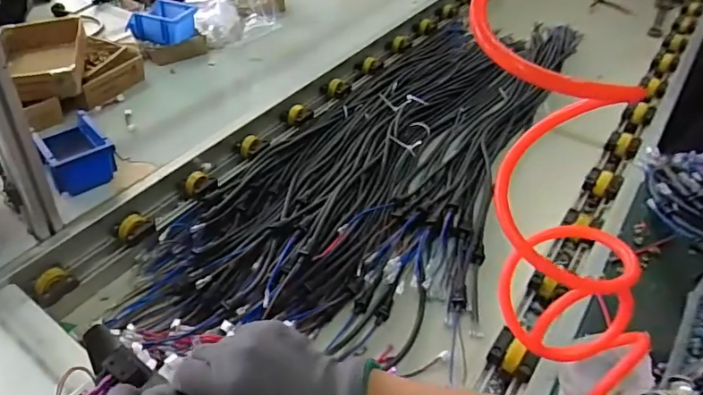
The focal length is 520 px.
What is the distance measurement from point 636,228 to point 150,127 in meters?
0.814

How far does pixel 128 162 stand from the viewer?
83.5 cm

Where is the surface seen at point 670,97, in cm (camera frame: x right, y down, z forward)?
(62.0, -20.1, 116.1)

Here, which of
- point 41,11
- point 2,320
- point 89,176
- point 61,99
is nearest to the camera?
point 2,320

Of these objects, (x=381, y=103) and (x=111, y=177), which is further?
(x=381, y=103)

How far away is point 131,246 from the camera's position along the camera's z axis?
2.517 ft

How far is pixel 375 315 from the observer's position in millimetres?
758

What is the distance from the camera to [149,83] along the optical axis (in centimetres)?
106.8

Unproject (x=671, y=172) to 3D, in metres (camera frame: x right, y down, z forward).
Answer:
(0.497, -0.041, 0.931)

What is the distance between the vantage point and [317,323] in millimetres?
745

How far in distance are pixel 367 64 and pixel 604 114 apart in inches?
20.03

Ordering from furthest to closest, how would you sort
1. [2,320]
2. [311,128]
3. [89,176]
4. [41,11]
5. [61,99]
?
1. [41,11]
2. [311,128]
3. [61,99]
4. [89,176]
5. [2,320]

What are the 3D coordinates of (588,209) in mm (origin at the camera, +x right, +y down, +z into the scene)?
(392, 19, 973)

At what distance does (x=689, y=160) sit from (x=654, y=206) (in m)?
0.146

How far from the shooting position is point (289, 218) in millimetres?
843

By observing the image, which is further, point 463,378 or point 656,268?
point 656,268

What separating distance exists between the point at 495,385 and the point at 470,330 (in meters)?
0.093

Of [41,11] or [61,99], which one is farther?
[41,11]

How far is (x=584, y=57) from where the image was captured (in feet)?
4.890

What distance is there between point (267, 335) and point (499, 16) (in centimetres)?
154.6

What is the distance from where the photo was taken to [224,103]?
3.721ft

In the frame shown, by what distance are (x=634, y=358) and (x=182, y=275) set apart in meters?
0.558

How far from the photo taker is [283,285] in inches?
29.02
